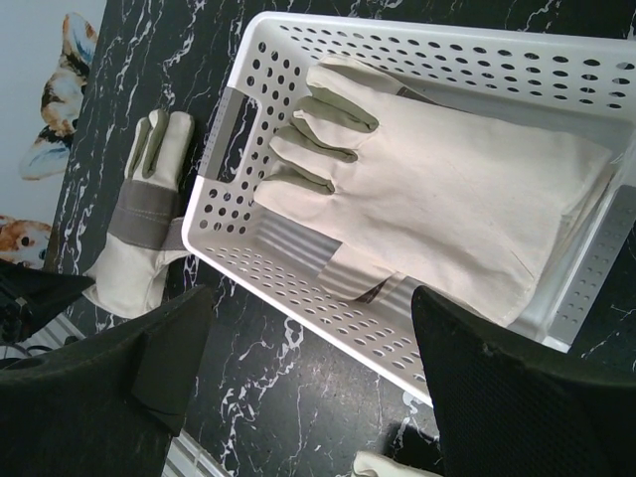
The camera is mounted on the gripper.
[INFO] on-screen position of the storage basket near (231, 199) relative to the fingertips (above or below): above
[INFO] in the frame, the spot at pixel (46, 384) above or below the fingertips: below
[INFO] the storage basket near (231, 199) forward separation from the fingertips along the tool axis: 18.6 centimetres
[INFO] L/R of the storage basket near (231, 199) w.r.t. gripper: left
